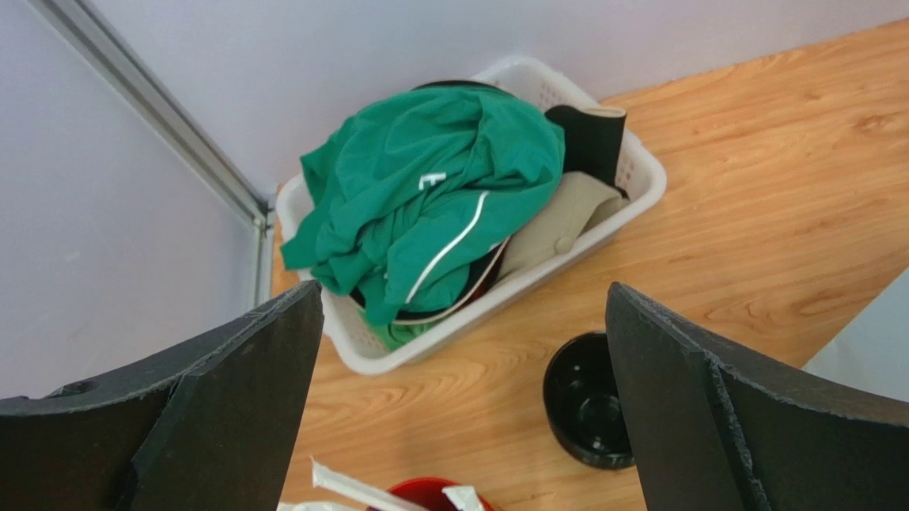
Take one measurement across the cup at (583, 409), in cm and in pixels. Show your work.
Real size ≈ 8.8 cm
Endpoints: (568, 341), (597, 468)
Apparent size = sqrt((597 - 568)^2 + (468 - 341)^2) = 130 px
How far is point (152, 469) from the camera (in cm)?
6.8
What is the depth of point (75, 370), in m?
0.409
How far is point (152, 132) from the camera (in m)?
0.574
